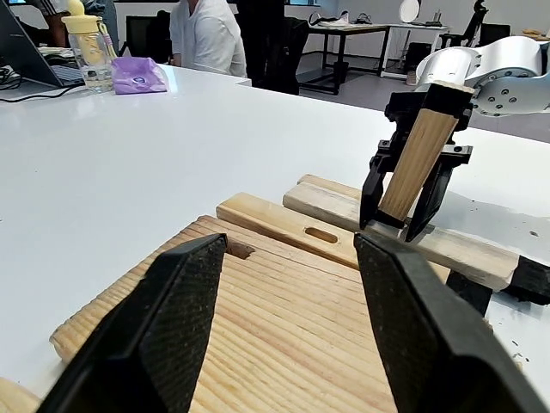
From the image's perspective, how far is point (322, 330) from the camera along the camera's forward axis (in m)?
0.164

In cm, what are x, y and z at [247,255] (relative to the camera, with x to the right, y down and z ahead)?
(-2.8, 2.9, 22.0)

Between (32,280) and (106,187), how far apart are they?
5.68 inches

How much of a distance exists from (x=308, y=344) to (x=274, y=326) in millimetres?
24

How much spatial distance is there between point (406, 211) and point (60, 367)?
285 millimetres

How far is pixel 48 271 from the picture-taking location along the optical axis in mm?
228

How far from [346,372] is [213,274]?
4.17 inches

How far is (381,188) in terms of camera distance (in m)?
0.254

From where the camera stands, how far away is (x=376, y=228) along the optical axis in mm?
247

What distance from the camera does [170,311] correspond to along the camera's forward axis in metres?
0.060

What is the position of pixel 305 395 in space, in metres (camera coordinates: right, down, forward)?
(0.013, 0.090, 0.135)

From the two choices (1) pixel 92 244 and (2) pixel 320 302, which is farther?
(1) pixel 92 244

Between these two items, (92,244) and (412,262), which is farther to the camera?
(92,244)

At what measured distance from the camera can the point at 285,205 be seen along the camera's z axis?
0.957 feet

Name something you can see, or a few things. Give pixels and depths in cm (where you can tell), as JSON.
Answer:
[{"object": "office chair", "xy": [477, 21]}, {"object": "laptop", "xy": [13, 47]}, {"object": "short bar", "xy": [417, 164], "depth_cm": 21.5}]

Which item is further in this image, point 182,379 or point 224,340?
point 224,340

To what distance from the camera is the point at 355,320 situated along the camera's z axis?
171 mm

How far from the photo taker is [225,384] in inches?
5.46
